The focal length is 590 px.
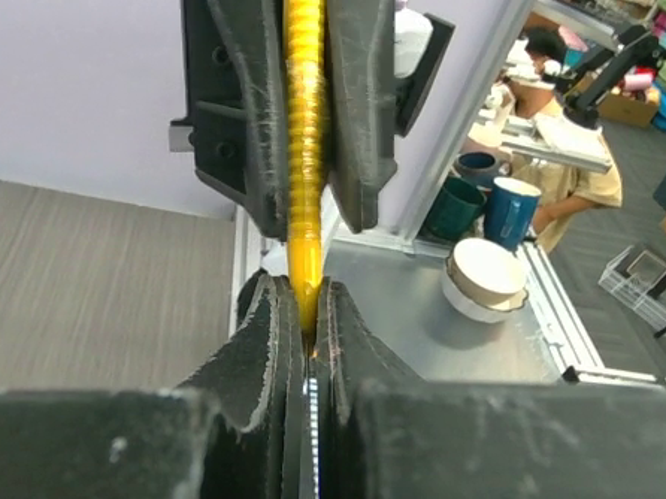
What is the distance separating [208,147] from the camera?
0.610 feet

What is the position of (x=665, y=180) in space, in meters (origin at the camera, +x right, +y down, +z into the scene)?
(1.994, -0.418, 3.522)

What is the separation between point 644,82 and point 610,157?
311.7 centimetres

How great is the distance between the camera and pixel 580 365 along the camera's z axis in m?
0.890

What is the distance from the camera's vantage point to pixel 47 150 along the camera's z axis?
855 mm

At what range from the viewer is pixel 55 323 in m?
0.698

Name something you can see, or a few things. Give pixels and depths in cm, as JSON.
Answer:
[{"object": "yellow ribbed stick", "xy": [305, 78], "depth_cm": 14.4}]

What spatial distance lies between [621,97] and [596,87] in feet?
10.630

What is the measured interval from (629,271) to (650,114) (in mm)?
2193

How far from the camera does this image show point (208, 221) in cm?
91.6

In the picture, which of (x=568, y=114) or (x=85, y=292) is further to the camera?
(x=568, y=114)

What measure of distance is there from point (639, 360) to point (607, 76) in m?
1.410

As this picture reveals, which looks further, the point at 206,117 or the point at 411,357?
the point at 411,357

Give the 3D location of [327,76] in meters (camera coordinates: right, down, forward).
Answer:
(-0.001, -0.044, 0.148)

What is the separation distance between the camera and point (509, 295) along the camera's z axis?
35.18 inches

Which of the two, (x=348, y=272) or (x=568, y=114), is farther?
(x=568, y=114)

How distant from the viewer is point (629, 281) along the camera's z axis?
8.619 ft

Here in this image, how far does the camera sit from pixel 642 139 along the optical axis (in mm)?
4288
